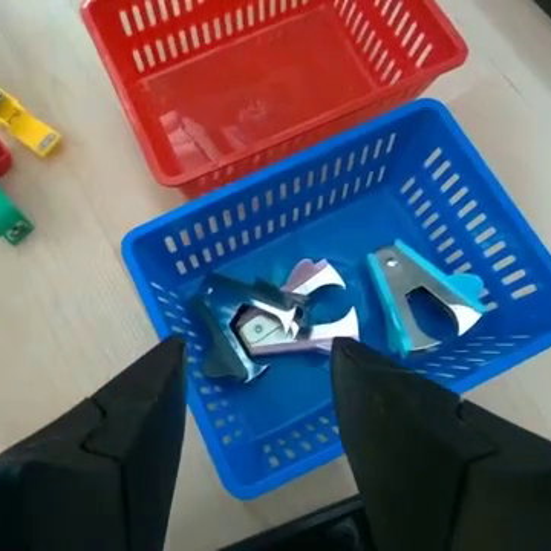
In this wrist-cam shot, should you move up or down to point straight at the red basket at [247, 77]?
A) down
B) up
B) up

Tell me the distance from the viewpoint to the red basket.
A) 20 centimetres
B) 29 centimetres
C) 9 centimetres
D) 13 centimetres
B) 29 centimetres

